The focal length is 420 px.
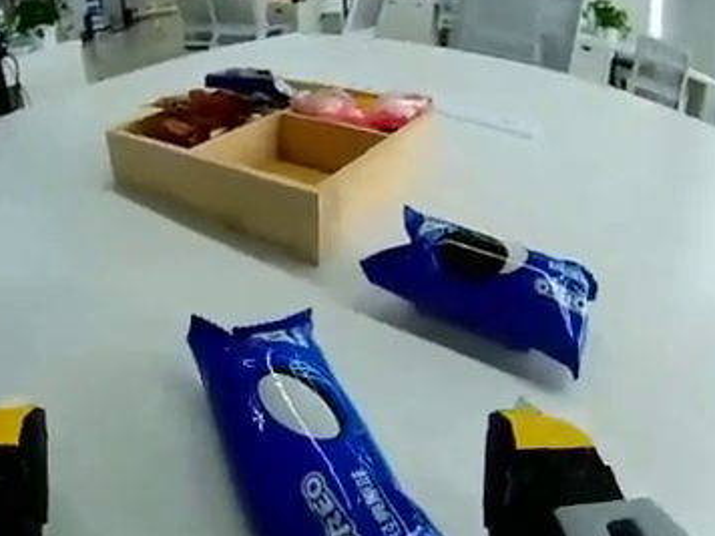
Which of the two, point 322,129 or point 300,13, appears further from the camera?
point 300,13

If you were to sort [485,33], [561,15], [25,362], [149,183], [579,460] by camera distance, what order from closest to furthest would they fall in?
[579,460] → [25,362] → [149,183] → [561,15] → [485,33]

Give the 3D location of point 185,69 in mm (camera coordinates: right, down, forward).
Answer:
(-309, -371, 676)

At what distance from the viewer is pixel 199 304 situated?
8.08 inches

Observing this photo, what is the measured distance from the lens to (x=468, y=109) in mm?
510

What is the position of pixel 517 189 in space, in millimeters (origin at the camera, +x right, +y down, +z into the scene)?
(136, -61, 335)

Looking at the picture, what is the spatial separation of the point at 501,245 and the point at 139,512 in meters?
0.18

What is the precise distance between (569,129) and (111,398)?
1.849 ft

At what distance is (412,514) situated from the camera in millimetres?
104

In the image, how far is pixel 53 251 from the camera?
0.23 m

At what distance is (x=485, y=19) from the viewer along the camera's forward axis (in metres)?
1.13

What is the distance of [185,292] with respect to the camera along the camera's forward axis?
211mm

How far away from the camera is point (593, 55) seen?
2317 mm

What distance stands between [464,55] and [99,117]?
0.81 m

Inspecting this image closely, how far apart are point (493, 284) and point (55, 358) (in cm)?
20.6

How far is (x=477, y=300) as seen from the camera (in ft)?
0.60

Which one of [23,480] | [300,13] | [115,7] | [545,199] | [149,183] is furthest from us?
[115,7]

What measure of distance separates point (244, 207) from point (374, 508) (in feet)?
0.62

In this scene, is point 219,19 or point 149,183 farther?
point 219,19

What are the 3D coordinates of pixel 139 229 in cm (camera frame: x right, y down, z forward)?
(-14.3, -2.4, 25.3)

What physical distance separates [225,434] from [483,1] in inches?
55.76

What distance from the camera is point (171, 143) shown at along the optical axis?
0.28m

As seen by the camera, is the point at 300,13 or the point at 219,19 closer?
the point at 219,19
